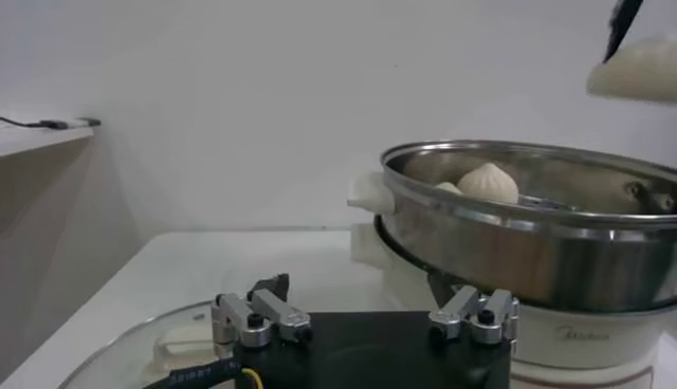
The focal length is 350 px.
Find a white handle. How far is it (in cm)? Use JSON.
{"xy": [370, 195], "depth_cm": 33.2}
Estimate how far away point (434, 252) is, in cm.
28.5
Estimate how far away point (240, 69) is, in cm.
61.2
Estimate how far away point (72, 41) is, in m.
0.582
